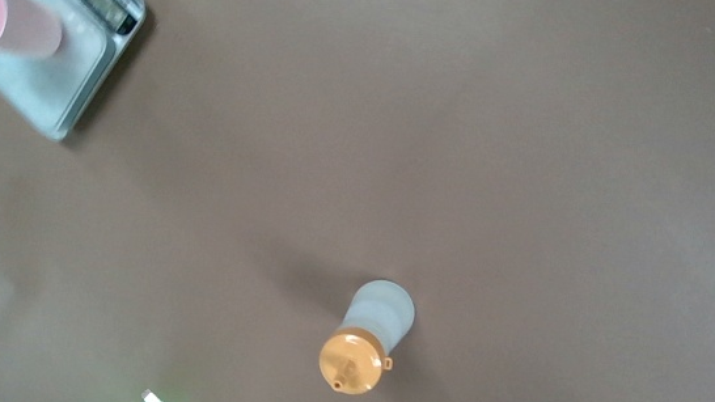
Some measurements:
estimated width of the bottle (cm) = 4.8
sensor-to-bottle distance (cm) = 41.8
